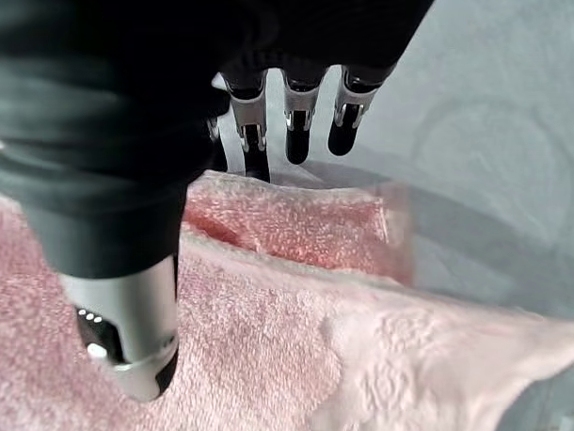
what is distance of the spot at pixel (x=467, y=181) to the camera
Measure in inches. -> 11.5in
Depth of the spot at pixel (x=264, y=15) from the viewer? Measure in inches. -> 3.0in
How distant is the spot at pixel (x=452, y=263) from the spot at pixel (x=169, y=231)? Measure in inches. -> 11.5in
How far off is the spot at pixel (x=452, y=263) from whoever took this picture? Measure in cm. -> 29.4cm
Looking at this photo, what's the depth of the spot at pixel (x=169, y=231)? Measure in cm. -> 7.3cm
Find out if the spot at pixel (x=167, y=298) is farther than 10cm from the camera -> no
